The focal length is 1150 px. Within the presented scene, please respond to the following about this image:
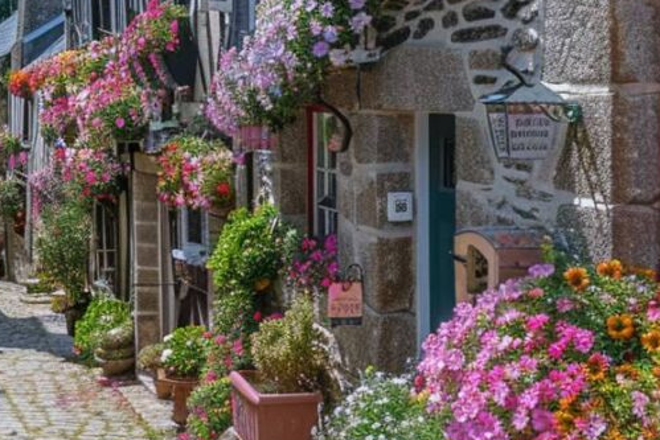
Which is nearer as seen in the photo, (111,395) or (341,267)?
(341,267)

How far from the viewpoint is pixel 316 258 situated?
21.9ft

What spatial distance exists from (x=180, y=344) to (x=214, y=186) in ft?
4.76

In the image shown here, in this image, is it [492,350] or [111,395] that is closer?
[492,350]

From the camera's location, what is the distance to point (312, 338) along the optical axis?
6.52m

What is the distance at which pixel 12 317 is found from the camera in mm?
16300

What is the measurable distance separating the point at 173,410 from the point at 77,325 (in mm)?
4142

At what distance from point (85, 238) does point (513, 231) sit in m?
10.7

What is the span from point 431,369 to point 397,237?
2.03 metres

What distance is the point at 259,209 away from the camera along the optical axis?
7.53 meters

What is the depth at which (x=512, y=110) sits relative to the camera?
13.2 feet

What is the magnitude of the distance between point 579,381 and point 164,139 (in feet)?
24.3

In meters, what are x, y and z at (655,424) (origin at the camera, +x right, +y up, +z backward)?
(0.80, -0.51, -3.06)

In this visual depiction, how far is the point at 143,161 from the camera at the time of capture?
11.7 metres

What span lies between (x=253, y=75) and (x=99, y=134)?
5683mm

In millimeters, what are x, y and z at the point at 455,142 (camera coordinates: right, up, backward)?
(567, 362, -5356)

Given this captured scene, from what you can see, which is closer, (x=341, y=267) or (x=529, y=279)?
(x=529, y=279)

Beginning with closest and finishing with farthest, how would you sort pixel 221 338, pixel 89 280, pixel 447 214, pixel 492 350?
pixel 492 350 < pixel 447 214 < pixel 221 338 < pixel 89 280

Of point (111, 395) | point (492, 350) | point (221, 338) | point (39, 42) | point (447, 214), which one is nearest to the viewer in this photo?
point (492, 350)

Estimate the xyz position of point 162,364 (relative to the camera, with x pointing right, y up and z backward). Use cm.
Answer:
(-138, -118, -946)

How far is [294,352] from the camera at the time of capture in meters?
6.42

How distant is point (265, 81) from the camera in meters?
6.10

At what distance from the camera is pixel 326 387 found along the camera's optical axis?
21.6ft
